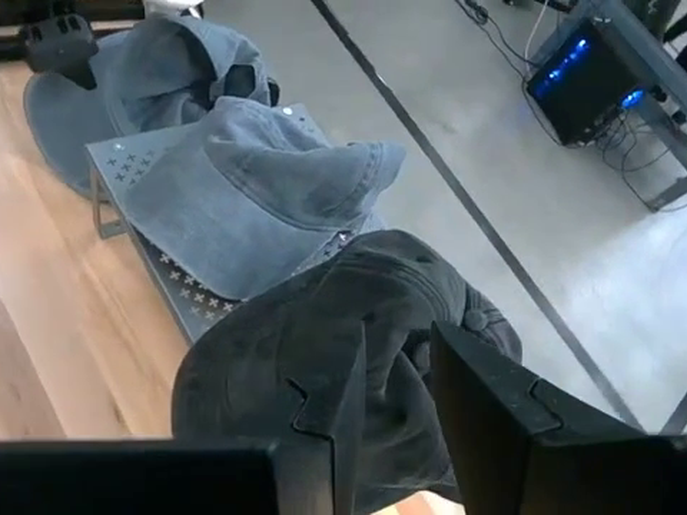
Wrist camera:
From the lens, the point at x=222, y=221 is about 332 mm away.
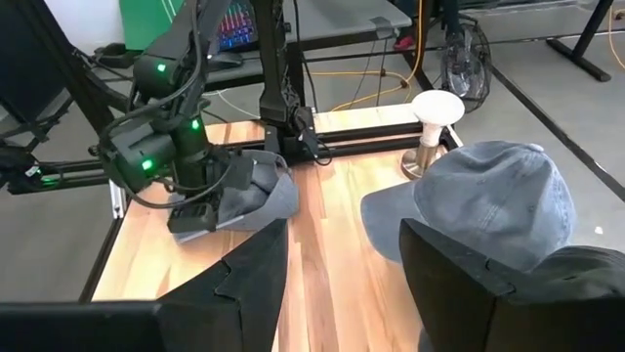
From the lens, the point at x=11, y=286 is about 1528 mm away.
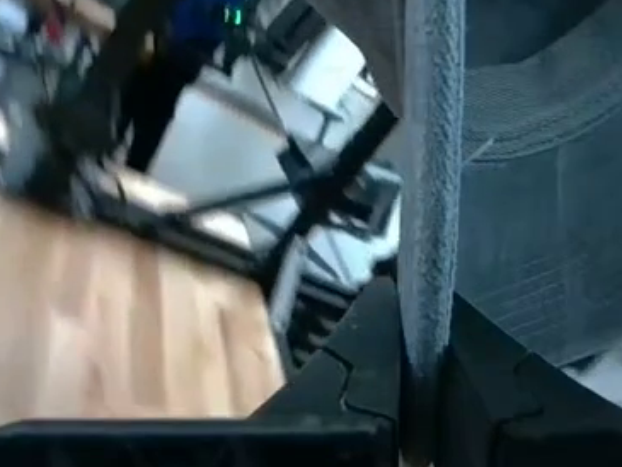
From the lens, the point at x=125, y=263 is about 808 mm away.
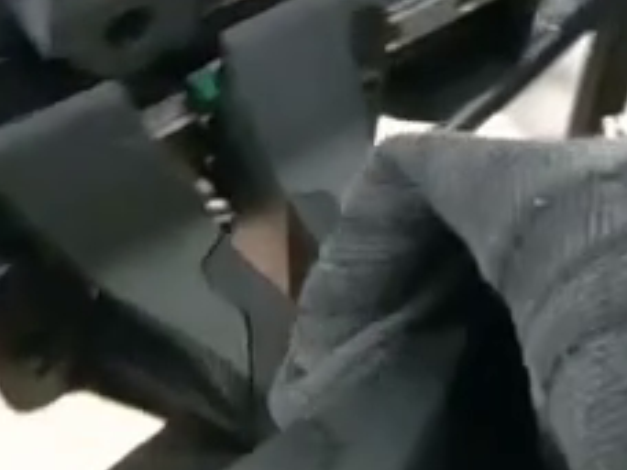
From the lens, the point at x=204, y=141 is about 166 mm away.
